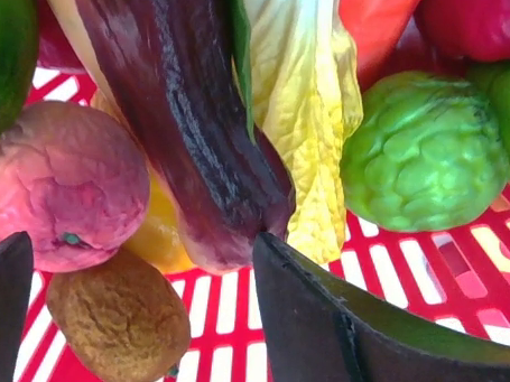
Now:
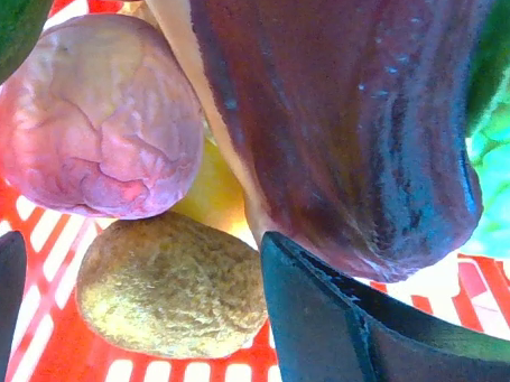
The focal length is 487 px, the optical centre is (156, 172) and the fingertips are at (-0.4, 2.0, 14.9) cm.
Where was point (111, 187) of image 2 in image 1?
[70, 195]
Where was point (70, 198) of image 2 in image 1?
[42, 217]
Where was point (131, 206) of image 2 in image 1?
[96, 212]
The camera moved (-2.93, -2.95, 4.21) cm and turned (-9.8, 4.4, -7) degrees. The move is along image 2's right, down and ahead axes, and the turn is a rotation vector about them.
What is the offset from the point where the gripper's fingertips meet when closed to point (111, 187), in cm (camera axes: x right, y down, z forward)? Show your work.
In image 1: (70, 195)
Lens distortion: small
Without the rotation = (70, 195) rotated by (9.8, -4.4, 7) degrees = (33, 98)
Disparity in y = 98 - 187 = -89 px
Pixels from centre = 98 - 172 = -74 px
Depth = (focal length * move down - pixels from centre * move ahead) / disparity = (487 * (-2.95) - (-74) * 4.21) / (-89) = (-1436.65 - (-311.54)) / (-89) = -1125.11 / (-89) = 12.6 cm
Right of the camera = (x - centre x) * depth / focal length = (111 - 156) * 12.6 / 487 = -1.2 cm
Down from the camera = (y - centre y) * depth / focal length = (187 - 172) * 12.6 / 487 = 0.4 cm
Offset = (right, down, depth) - fingertips = (-1.2, 0.4, 12.6) - (-0.4, 2.0, 14.9) = (-0.8, -1.6, -2.3) cm
Would the fingertips close on that exact spot? no
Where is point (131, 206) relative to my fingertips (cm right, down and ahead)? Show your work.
In image 1: (96, 212)
Lens distortion: small
Without the rotation = (96, 212) rotated by (9.8, -4.4, 7) degrees = (58, 119)
Disparity in y = 119 - 206 = -87 px
Pixels from centre = 119 - 172 = -53 px
Depth = (focal length * move down - pixels from centre * move ahead) / disparity = (487 * (-2.95) - (-53) * 4.21) / (-87) = (-1436.65 - (-223.13)) / (-87) = -1213.52 / (-87) = 13.9 cm
Right of the camera = (x - centre x) * depth / focal length = (131 - 156) * 13.9 / 487 = -0.7 cm
Down from the camera = (y - centre y) * depth / focal length = (206 - 172) * 13.9 / 487 = 1.0 cm
Offset = (right, down, depth) - fingertips = (-0.7, 1.0, 13.9) - (-0.4, 2.0, 14.9) = (-0.3, -1.0, -1.0) cm
Would the fingertips close on that exact spot? maybe
